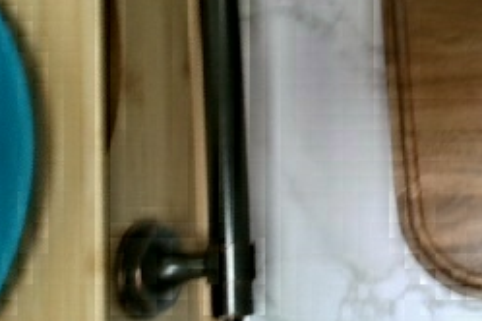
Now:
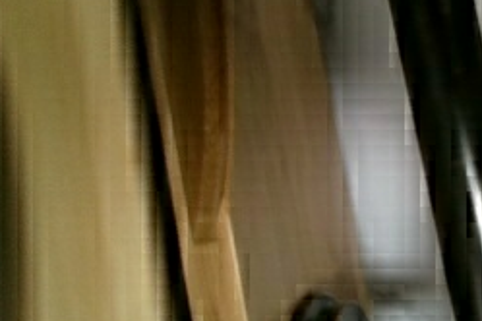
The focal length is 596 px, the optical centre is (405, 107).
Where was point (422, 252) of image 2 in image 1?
[267, 222]
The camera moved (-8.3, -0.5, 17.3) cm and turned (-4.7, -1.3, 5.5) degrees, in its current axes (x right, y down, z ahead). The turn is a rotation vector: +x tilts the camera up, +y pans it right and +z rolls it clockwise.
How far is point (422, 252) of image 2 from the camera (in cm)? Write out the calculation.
Match in image 1: (267, 222)
Lens distortion: small
Corrected for the turn = (267, 222) rotated by (4.7, 1.3, -5.5) degrees = (292, 183)
Parallax in x = 292 - 422 = -130 px
Pixels from centre = 292 - 405 = -113 px
Depth = (focal length * move right - pixels from centre * move ahead) / parallax = (596 * (-8.3) - (-113) * 17.3) / (-130) = (-4946.8 - (-1954.9)) / (-130) = -2991.9 / (-130) = 23.0 cm
